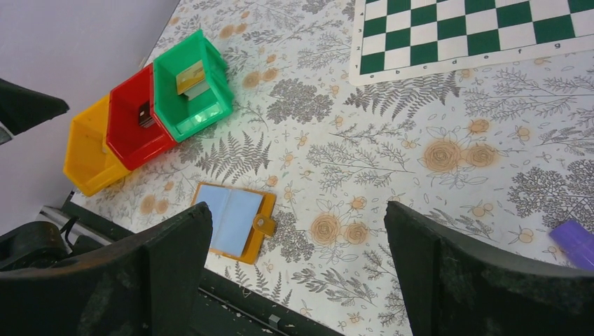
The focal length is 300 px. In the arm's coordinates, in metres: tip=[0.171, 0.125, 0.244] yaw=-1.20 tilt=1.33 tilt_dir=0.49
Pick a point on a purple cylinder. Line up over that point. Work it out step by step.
Purple cylinder: at (570, 234)
Where the gripper would land: (389, 265)
Gap right in the image ≈ 0.167 m
Gap up in the image ≈ 0.016 m
Image right, in the arm's axes = (cos(yaw), sin(yaw)) = (cos(-1.20), sin(-1.20)) = (0.362, -0.932)
Image up, in the arm's axes = (-sin(yaw), cos(yaw)) = (0.932, 0.362)
Move = gap right × image right + gap up × image up = 0.167 × (0.362, -0.932) + 0.016 × (0.932, 0.362) = (0.075, -0.150) m
Target = tip + move = (0.171, 0.125) + (0.075, -0.150) = (0.246, -0.025) m
Length of the move = √(0.075² + (-0.150)²) = 0.168 m
Lined up to begin with (within 0.02 m)? 0.168 ≥ 0.02, so no
